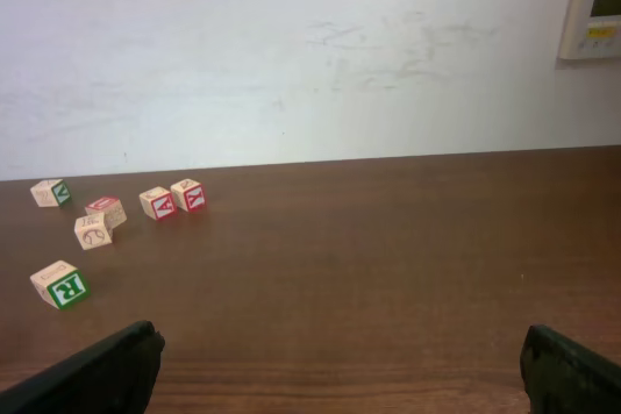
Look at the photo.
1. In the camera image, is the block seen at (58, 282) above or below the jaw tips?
above
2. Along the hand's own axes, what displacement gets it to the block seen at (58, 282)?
262 mm left, 140 mm down, 212 mm forward
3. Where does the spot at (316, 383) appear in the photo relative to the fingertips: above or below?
below
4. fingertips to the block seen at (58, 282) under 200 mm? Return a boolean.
false
